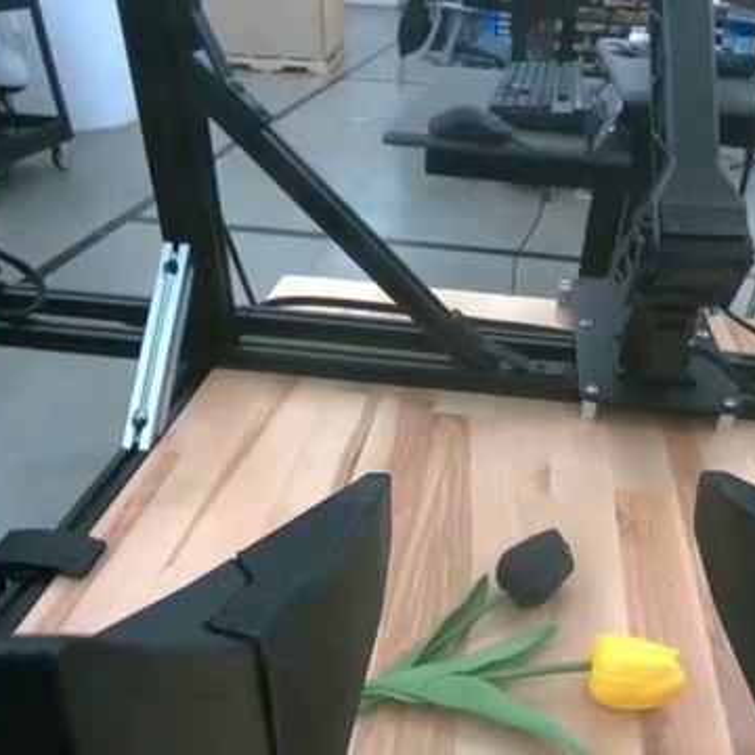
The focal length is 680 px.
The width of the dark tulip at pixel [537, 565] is 4.5 cm.
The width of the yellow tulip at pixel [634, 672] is 4.4 cm.
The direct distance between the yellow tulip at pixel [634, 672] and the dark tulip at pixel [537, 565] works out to 7.6 cm.
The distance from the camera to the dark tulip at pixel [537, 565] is 37.2 cm.
